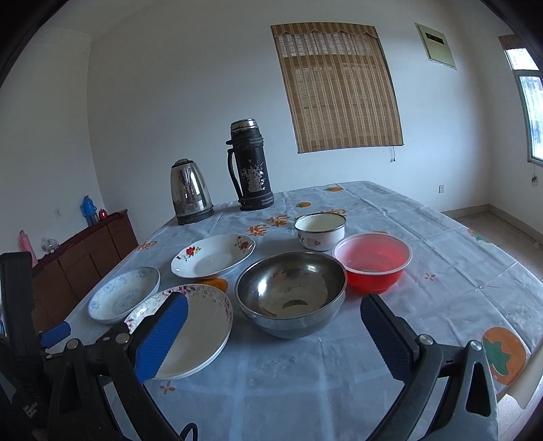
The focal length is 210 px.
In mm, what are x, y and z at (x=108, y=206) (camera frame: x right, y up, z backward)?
(-2225, 362, -2152)

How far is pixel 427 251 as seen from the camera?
1.027 feet

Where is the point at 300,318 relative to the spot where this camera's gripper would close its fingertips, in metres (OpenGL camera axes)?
(0.023, -0.039, -0.046)

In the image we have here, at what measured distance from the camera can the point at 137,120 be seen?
5.717 ft

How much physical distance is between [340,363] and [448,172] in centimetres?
284.4

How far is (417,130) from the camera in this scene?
1712 mm

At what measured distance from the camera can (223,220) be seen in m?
0.71

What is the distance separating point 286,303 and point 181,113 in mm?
2219

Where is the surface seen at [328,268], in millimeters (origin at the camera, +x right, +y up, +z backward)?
(69, -44, -256)

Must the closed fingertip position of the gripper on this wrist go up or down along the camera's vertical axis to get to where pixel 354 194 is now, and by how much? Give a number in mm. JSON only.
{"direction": "up", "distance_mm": 183}

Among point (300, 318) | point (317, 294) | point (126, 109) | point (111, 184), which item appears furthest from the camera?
point (111, 184)

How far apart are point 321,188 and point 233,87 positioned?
1.56m

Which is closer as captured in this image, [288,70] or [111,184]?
[288,70]

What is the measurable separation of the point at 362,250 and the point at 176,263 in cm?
35.8

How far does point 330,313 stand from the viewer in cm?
18.7

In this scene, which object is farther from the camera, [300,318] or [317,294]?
[317,294]

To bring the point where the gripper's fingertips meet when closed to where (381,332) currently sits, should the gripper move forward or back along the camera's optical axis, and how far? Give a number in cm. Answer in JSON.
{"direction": "back", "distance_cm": 4.8}

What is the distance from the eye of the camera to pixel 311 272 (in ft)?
0.88

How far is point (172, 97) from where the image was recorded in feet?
5.46

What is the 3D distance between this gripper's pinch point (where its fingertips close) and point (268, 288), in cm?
14.6

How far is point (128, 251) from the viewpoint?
2122 mm

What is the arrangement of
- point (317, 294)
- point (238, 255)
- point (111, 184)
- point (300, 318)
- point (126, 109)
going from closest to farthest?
point (300, 318) < point (317, 294) < point (238, 255) < point (126, 109) < point (111, 184)

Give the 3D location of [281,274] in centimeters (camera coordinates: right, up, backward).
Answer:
(1.1, -5.6, -27.7)

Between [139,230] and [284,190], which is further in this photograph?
[139,230]

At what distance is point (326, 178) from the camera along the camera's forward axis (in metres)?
1.99

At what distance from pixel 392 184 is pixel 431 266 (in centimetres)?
206.5

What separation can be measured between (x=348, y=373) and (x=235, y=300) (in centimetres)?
19.8
